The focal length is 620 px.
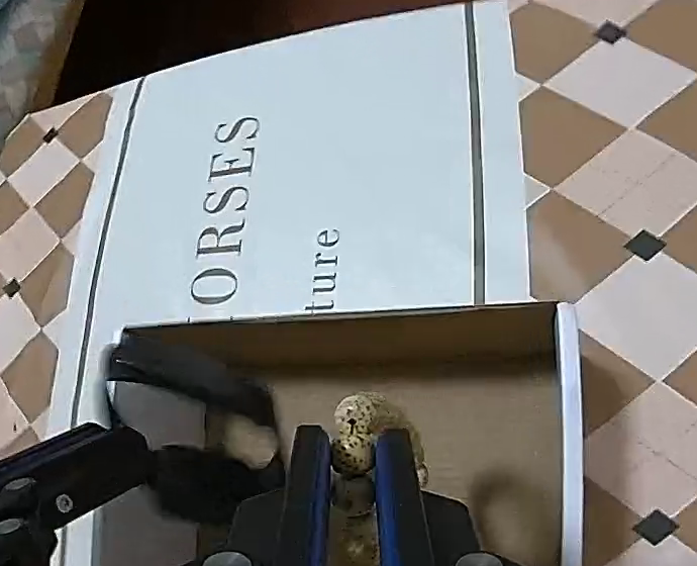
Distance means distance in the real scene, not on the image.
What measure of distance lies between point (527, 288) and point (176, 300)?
18.6 cm

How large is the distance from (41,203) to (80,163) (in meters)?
0.041

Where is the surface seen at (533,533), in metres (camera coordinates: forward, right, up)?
(0.233, 0.076, -0.102)

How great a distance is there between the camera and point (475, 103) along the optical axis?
30.8 centimetres

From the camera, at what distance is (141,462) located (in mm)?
178

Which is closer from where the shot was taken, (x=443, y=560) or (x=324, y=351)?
(x=443, y=560)

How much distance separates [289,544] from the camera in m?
0.086

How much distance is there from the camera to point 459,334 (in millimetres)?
228

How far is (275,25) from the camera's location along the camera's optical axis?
3.367 feet

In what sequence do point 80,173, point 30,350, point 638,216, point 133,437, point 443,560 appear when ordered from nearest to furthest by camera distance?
point 443,560, point 133,437, point 638,216, point 30,350, point 80,173

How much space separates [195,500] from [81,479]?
0.086m

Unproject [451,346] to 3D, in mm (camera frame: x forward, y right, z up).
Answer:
(245, 41, -25)

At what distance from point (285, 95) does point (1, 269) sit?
0.784 feet

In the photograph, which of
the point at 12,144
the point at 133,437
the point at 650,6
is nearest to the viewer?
the point at 133,437

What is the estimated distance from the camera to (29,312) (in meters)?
0.374

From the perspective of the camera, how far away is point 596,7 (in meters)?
0.300

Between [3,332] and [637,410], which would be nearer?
[637,410]

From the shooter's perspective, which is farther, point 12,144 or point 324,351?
point 12,144

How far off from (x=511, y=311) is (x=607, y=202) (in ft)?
0.336

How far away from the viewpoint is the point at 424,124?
0.314 meters

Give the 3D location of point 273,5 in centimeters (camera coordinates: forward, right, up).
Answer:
(104.5, -13.6, 50.1)

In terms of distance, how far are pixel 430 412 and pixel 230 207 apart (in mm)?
160

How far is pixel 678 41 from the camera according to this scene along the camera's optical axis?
0.911ft
